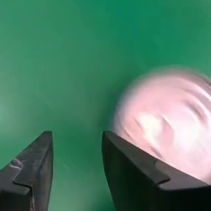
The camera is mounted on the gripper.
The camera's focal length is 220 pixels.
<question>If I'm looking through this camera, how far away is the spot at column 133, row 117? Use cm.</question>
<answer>15.6cm</answer>
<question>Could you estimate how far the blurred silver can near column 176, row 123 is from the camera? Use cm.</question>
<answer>16.3cm</answer>
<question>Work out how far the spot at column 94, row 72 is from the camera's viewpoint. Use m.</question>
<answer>0.186m</answer>
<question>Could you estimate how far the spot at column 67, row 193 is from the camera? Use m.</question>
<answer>0.171m</answer>
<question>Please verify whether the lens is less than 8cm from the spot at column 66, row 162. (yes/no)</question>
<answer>No</answer>
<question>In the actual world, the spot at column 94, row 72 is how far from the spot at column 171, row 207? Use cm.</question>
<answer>14.2cm</answer>
